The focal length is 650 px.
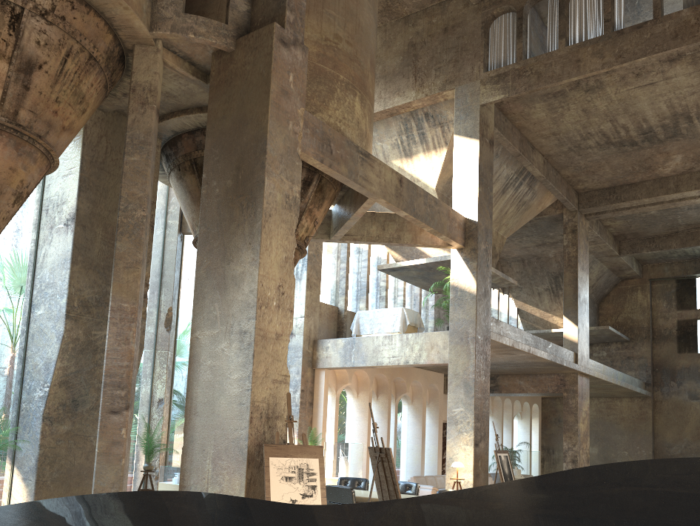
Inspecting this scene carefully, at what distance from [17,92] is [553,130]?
12.7 m

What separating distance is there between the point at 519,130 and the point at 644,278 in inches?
546

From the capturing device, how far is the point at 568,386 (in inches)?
744

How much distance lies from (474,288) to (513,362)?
15.6ft

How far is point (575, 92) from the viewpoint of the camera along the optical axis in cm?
1492

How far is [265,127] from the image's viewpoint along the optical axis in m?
7.86

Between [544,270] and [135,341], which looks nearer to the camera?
[135,341]

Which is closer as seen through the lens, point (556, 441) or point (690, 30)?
point (690, 30)

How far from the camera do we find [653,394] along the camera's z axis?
85.5ft

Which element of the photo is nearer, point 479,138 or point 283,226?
point 283,226

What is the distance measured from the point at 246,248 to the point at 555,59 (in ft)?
29.2

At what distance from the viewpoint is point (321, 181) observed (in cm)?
1123

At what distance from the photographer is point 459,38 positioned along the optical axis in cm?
1519

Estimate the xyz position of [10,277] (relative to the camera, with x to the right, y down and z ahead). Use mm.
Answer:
(-21167, 939, 40971)

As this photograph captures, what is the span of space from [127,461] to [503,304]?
20801 mm

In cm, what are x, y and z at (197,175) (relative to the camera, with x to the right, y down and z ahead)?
(-246, -139, 1079)

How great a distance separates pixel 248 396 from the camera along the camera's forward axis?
702 centimetres

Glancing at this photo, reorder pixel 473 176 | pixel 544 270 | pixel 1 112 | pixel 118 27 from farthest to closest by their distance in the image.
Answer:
pixel 544 270, pixel 473 176, pixel 118 27, pixel 1 112

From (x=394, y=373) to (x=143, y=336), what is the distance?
954cm

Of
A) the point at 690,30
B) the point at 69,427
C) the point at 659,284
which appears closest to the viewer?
the point at 69,427

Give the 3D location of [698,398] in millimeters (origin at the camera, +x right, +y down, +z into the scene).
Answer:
(13770, 5296, 25093)

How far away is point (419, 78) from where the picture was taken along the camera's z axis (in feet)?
51.2

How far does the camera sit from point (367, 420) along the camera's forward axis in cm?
1703
